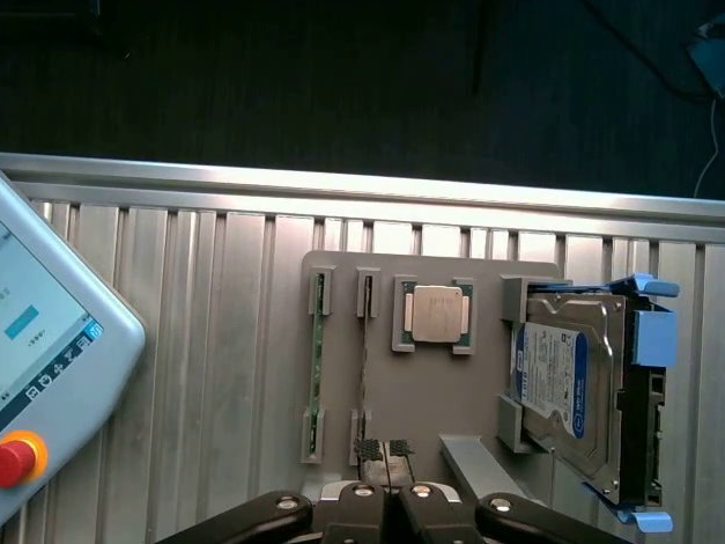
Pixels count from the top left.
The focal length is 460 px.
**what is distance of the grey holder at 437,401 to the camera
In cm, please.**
36.0 centimeters

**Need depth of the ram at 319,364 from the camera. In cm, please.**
35.3 centimeters

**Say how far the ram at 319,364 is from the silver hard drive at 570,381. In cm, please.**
17.9 centimeters

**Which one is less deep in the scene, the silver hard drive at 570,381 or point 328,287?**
the silver hard drive at 570,381

